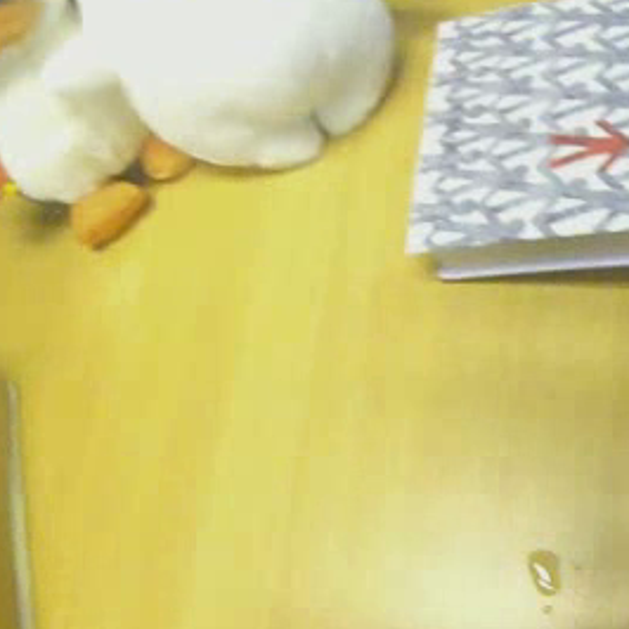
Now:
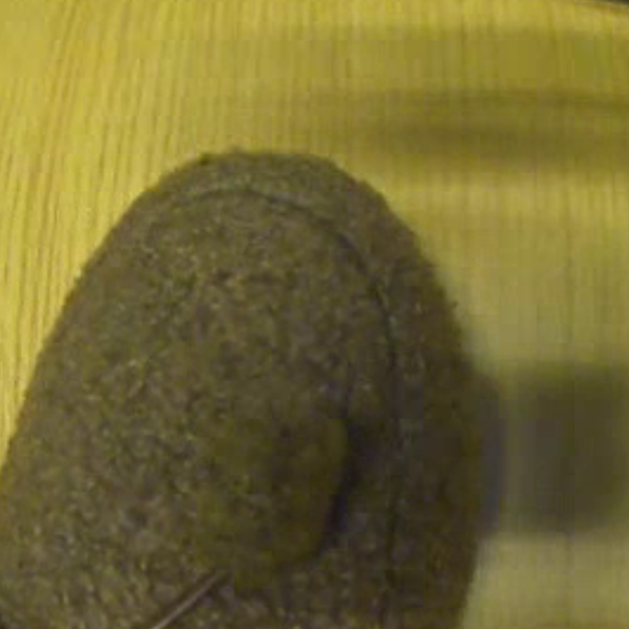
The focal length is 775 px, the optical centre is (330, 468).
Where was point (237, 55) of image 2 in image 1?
out of view
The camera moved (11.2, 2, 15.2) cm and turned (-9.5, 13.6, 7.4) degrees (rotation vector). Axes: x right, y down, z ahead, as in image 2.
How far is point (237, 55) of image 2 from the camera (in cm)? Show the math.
In image 1: out of view, so can't triangulate
Depth ≈ 16.6 cm
